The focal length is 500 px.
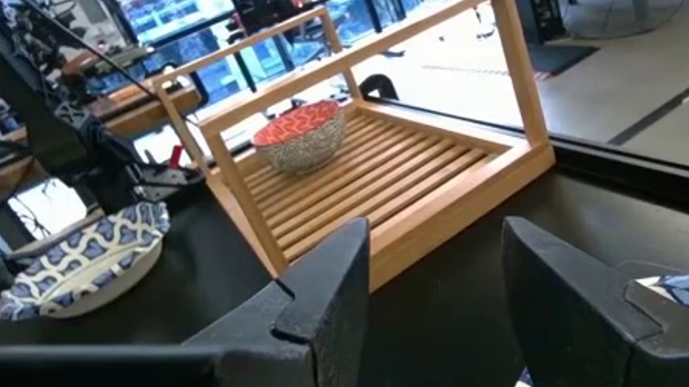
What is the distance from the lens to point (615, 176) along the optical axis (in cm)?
39.1

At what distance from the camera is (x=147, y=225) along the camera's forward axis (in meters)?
0.62

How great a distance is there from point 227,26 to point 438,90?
2.01 meters

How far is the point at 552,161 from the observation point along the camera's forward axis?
0.45 m

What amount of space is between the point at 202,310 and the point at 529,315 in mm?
424

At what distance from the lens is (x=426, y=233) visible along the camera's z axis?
405mm

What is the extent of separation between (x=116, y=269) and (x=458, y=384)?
0.39 meters

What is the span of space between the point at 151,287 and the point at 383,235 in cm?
28.2

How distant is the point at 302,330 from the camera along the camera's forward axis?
6.4 cm

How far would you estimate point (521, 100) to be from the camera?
16.41 inches

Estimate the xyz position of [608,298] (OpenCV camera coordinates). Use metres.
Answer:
(0.037, 0.015, 0.067)

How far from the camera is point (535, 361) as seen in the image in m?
0.09

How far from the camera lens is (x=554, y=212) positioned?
15.36 inches

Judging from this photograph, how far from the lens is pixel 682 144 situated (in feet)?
6.06

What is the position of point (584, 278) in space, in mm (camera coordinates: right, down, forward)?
(36, 13, 74)

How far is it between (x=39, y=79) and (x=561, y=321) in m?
0.69

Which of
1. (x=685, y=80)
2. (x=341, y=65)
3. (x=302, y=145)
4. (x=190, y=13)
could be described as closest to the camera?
(x=341, y=65)

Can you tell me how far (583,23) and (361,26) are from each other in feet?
6.03

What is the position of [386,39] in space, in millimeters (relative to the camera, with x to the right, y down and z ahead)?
(29, -105, 338)

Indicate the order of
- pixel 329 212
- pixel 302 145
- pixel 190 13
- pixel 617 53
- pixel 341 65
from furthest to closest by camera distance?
1. pixel 190 13
2. pixel 617 53
3. pixel 302 145
4. pixel 329 212
5. pixel 341 65

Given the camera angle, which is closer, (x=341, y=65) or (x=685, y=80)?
(x=341, y=65)

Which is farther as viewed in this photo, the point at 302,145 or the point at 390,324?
the point at 302,145

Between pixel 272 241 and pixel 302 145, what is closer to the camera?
pixel 272 241
